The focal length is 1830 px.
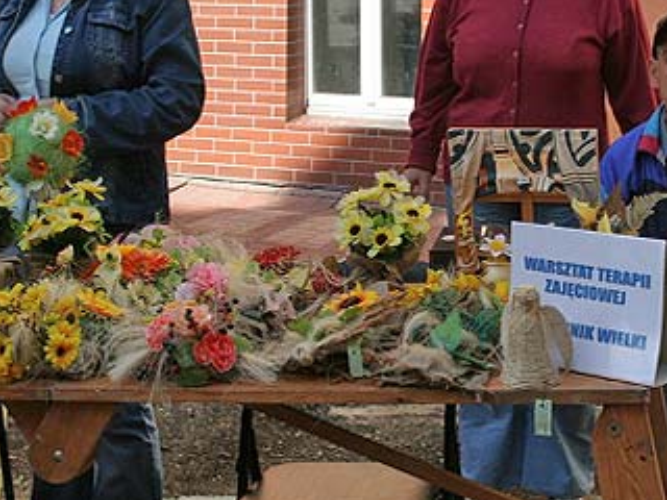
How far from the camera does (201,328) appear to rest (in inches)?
136

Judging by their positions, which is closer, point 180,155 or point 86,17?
point 86,17

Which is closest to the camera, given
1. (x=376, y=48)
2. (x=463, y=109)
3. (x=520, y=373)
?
(x=520, y=373)

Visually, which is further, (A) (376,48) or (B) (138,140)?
(A) (376,48)

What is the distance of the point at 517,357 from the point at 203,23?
7812 mm

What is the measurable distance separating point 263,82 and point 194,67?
6230mm

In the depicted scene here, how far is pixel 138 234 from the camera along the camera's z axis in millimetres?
4255

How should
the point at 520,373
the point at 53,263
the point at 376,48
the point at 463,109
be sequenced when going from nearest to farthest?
the point at 520,373
the point at 53,263
the point at 463,109
the point at 376,48

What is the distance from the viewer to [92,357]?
11.6 ft

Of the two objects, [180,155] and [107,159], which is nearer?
[107,159]

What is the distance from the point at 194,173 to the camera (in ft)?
36.9

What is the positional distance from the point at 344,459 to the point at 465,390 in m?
2.73

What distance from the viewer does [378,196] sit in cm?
387

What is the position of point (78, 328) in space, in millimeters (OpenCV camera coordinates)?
(-490, 150, 3540)

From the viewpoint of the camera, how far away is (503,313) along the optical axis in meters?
3.46

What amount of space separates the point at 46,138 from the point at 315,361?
991 mm

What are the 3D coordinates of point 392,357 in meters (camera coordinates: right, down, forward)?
(0.11, 0.20, 3.43)

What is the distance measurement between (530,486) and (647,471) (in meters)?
1.91

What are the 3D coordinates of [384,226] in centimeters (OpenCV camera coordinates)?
(11, -5, 383)

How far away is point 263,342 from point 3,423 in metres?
1.86

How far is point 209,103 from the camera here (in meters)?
11.0

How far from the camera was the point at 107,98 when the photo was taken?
4.54 meters

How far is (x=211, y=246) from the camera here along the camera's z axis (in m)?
3.99
